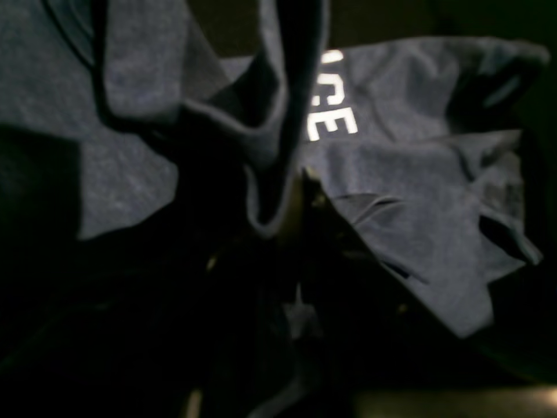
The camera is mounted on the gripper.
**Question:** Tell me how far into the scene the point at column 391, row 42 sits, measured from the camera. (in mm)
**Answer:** 225

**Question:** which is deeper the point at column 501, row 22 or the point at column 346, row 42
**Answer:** point at column 501, row 22

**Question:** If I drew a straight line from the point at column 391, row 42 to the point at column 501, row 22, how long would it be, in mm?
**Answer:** 183

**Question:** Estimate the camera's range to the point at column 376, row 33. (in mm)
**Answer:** 229

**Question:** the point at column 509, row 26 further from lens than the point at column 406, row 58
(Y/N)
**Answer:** Y.

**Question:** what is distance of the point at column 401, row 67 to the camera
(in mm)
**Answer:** 220

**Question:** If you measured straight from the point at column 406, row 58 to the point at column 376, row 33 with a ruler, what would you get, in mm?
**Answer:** 30

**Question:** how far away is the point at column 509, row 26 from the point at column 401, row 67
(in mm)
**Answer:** 202

